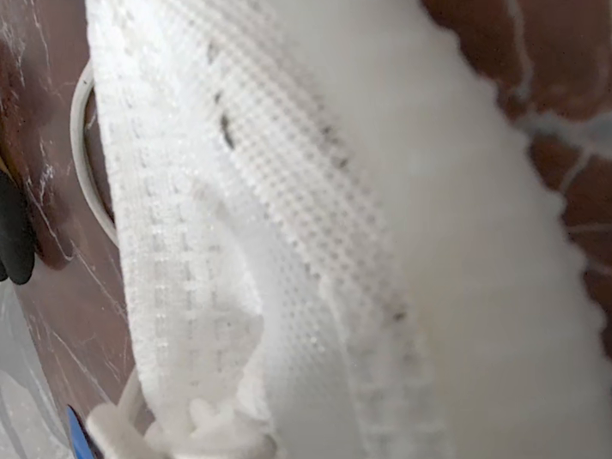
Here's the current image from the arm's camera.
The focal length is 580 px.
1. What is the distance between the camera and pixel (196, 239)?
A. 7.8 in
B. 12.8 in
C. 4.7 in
C. 4.7 in
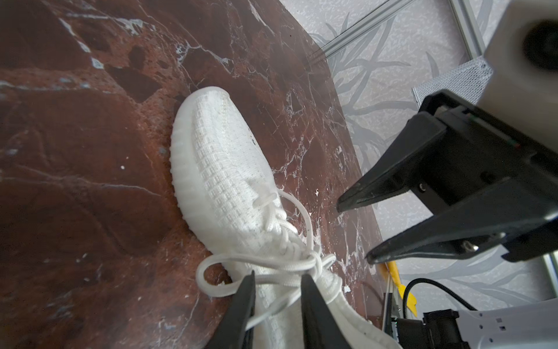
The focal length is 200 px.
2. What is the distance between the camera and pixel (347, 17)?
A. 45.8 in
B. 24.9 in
B. 24.9 in
